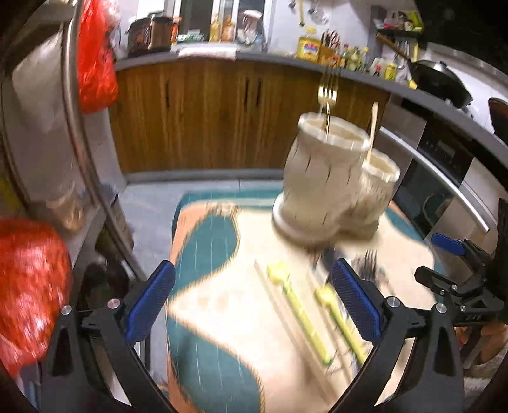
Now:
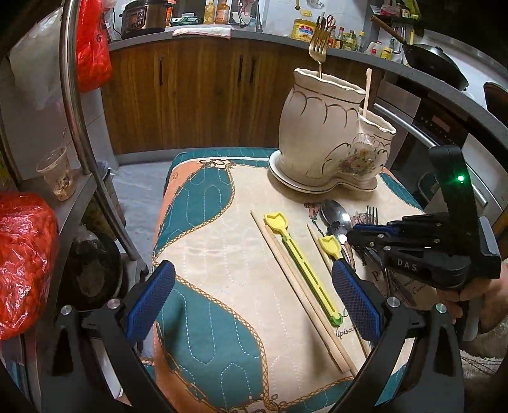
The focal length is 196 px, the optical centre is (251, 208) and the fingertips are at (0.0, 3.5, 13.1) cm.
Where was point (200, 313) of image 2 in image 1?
[209, 354]
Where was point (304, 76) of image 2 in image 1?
[308, 136]
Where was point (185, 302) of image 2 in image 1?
[196, 345]
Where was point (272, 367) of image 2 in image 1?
[269, 400]
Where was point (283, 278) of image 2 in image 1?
[281, 326]
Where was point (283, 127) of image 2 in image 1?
[288, 180]
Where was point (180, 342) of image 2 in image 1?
[191, 376]
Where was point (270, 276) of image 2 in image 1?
[270, 324]
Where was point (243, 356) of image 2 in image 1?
[245, 390]
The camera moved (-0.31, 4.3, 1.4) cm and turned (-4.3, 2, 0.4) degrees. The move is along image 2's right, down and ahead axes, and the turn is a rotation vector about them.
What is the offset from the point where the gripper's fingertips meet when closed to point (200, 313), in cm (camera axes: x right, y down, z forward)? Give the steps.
In image 1: (209, 354)
Lens distortion: too large to triangulate
Estimated depth ≈ 13.6 cm
Right of the camera ≈ -4.0 cm
Down from the camera ≈ 8.3 cm
Offset = (right, down, depth) - fingertips = (-4.0, 8.3, 13.6) - (0.0, 3.5, 13.1) = (-4.0, 4.8, 0.5) cm
Between the fingers? no
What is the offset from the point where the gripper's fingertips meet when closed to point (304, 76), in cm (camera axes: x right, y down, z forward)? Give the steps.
In image 1: (308, 136)
Lens distortion: too large to triangulate
Estimated depth ≈ 15.7 cm
Right of the camera ≈ 5.3 cm
Down from the camera ≈ -13.1 cm
Offset = (right, down, depth) - fingertips = (5.3, -13.1, 15.7) - (0.0, 3.5, 13.1) = (5.3, -16.6, 2.6) cm
Between the fingers? no
